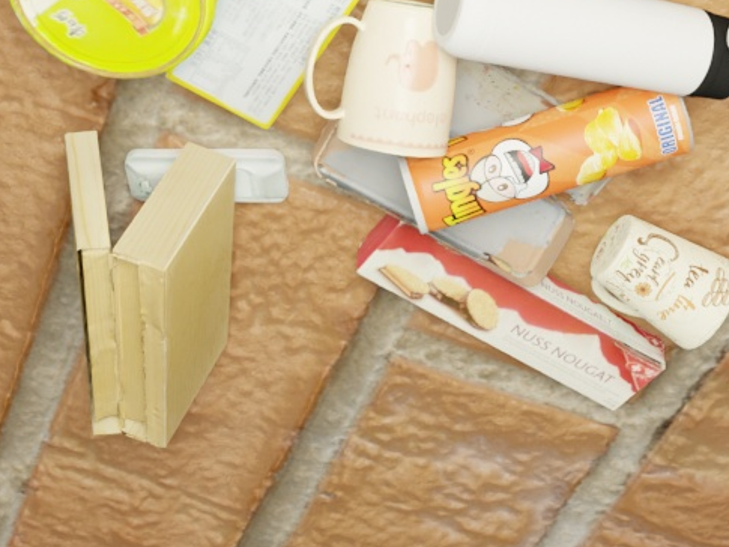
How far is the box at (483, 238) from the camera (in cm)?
108.1
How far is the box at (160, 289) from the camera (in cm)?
112.4
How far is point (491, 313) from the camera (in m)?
1.148
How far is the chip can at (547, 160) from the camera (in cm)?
103.0
